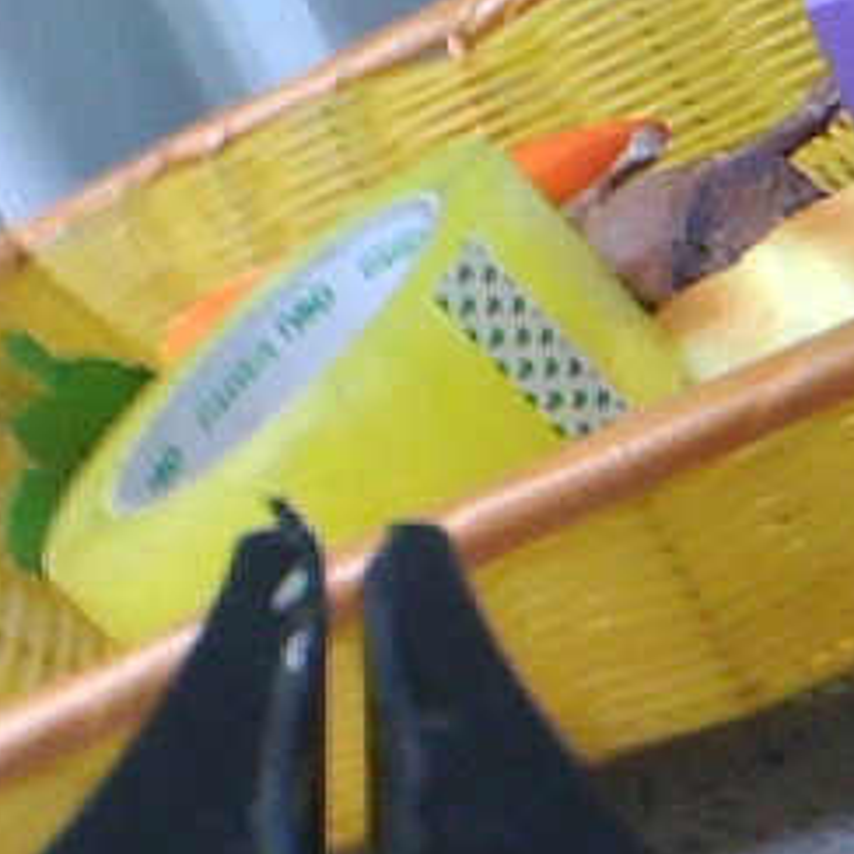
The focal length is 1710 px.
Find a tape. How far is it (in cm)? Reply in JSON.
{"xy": [442, 337], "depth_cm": 26.7}
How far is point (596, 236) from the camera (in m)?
0.396
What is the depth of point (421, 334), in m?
0.266
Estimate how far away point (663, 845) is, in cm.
25.5
